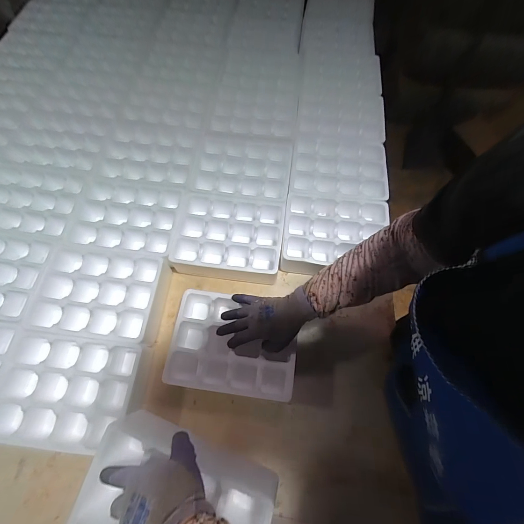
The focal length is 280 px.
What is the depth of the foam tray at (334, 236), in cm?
67.4
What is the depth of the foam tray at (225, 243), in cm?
67.3
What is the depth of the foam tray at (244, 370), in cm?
58.3
